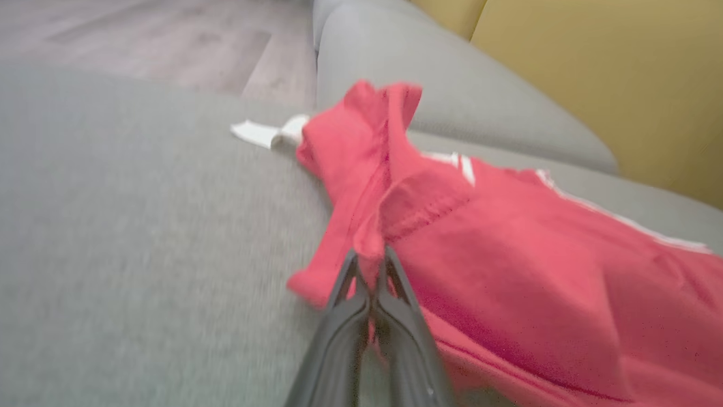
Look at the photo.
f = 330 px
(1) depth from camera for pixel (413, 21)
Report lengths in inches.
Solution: Maybe 46.9 inches.
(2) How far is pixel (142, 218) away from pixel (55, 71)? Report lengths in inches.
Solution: Best guess: 8.5 inches.
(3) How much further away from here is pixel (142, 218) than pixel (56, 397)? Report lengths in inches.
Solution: My estimate is 2.5 inches.
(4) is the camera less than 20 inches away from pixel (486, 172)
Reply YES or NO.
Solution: YES
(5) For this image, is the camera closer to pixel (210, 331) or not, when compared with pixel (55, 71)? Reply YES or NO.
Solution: YES
